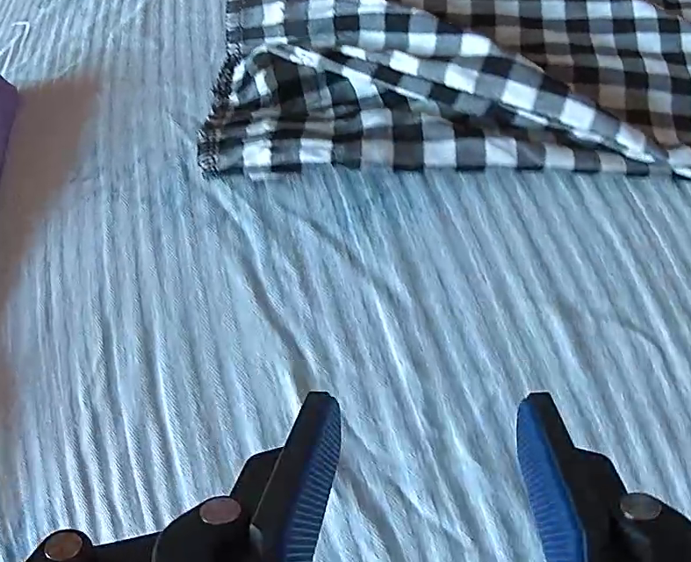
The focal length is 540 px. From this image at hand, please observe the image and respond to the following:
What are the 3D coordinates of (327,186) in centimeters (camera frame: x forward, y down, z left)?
(18.9, -3.3, 0.7)

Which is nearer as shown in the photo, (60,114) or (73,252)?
(73,252)

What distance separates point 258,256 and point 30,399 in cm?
10.0

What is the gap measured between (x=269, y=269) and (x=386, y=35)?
9.2cm

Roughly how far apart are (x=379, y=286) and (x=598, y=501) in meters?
0.11

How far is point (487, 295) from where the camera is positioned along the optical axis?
0.542ft

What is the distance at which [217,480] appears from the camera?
0.15 m

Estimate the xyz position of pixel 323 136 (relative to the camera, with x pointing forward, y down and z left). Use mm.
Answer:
(175, -47, 8)

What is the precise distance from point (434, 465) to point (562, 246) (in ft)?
0.27

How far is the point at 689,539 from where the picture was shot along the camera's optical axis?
6.0 cm

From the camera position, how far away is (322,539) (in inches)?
5.56

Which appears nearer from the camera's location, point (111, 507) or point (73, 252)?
point (111, 507)

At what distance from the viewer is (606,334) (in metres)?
0.15

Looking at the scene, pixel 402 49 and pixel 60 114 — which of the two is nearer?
pixel 402 49

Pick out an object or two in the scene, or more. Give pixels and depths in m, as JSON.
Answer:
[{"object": "bedsheet", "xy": [395, 305], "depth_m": 0.168}, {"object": "checked trousers", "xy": [606, 85], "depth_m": 0.176}]

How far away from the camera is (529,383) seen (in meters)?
0.15

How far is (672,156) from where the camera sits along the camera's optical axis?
15.7cm

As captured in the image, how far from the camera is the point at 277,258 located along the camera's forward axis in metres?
0.18
